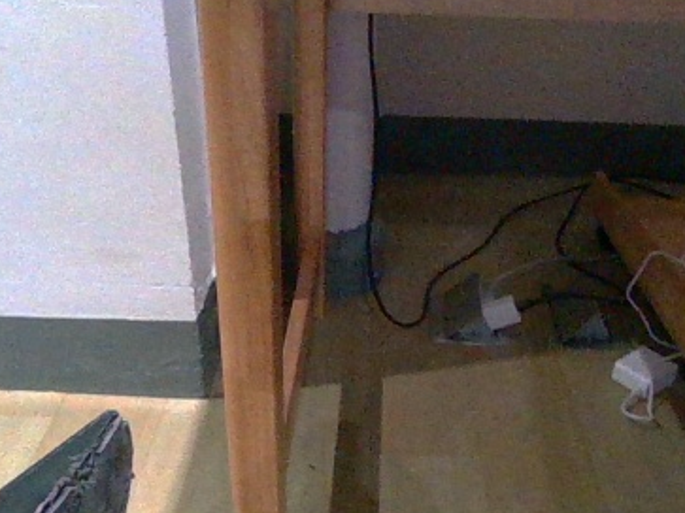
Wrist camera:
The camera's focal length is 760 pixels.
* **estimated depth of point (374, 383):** 91.5 centimetres
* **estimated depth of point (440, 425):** 85.4 centimetres
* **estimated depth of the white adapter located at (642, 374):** 90.1 centimetres
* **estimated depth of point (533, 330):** 101.4 centimetres
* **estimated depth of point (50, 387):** 85.9 centimetres
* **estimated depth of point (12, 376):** 85.0 centimetres
